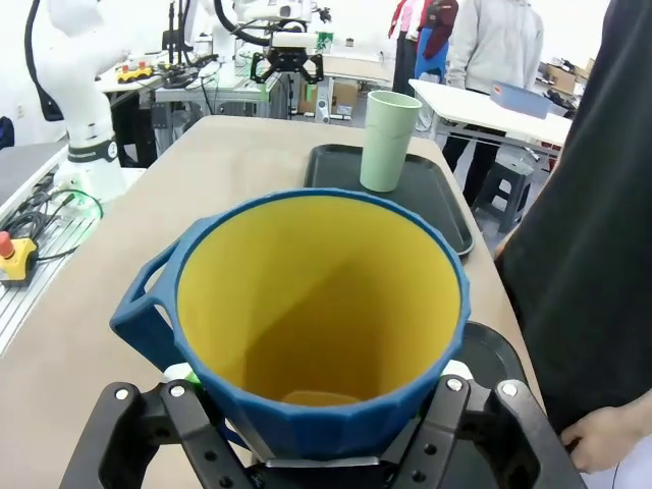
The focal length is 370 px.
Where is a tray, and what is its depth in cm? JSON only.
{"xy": [424, 193], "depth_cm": 64.5}
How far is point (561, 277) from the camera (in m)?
0.357
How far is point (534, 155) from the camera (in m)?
3.284
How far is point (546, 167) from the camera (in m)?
3.003
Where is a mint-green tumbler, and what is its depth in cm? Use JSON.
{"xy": [392, 112], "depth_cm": 53.2}
